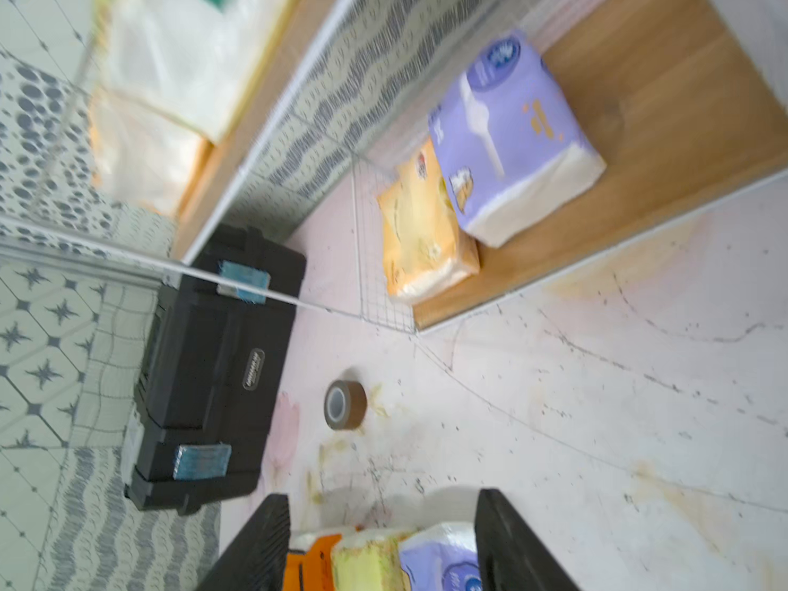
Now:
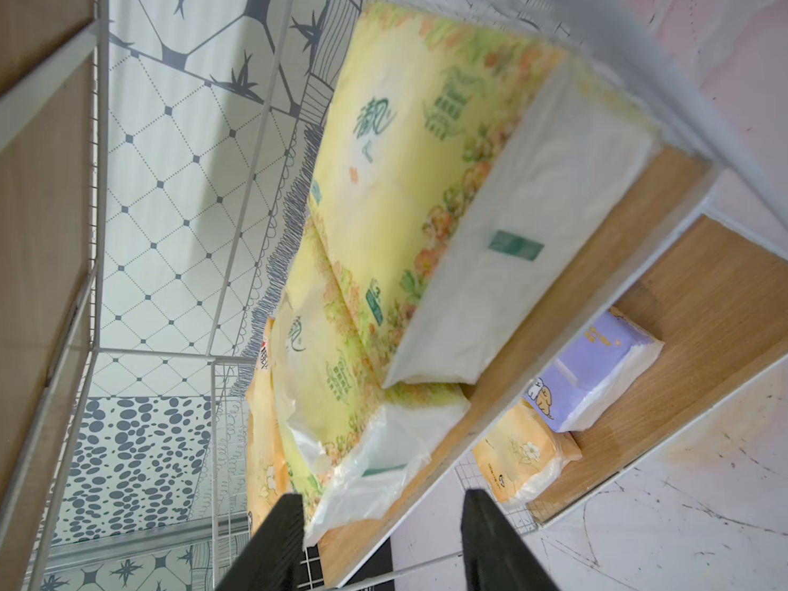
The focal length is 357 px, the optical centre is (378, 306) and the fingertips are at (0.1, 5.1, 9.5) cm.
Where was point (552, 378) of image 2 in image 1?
[479, 167]
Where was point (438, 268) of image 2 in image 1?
out of view
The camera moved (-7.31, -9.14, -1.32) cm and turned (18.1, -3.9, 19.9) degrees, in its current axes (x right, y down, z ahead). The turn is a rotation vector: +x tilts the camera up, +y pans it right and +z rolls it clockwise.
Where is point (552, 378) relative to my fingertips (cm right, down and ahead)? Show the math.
In image 1: (479, 167)
Lens distortion: small, but non-square pixels can throw off triangulation
Depth ≈ 30.3 cm
Right of the camera ≈ 14.7 cm
Down from the camera ≈ 5.7 cm
From the fingertips = (right, down, depth) - fingertips = (14.7, 5.7, 30.3) - (0.1, 5.1, 9.5) = (14.6, 0.6, 20.8) cm
Between the fingers? no
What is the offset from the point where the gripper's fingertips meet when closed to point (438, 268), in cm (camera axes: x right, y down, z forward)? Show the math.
In image 1: out of view, so can't triangulate
Depth ≈ 9.4 cm
Right of the camera = (x - centre x) * depth / focal length = (438 - 378) * 9.4 / 357 = 1.6 cm
Down from the camera = (y - centre y) * depth / focal length = (268 - 306) * 9.4 / 357 = -1.0 cm
From the fingertips = (right, down, depth) - fingertips = (1.6, -1.0, 9.4) - (0.1, 5.1, 9.5) = (1.5, -6.1, -0.1) cm
Between the fingers? no
